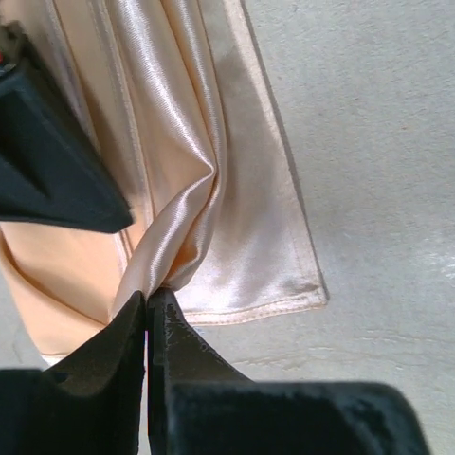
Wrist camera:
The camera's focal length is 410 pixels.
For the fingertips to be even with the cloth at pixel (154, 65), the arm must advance 7.4cm.
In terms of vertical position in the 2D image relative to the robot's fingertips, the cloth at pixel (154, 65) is further up.
